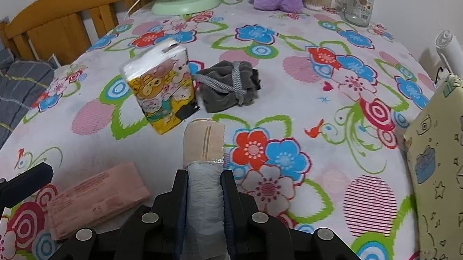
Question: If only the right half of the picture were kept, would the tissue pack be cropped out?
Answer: Yes.

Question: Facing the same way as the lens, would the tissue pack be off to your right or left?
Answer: Left.

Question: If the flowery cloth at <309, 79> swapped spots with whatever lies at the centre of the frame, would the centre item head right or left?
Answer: Right.

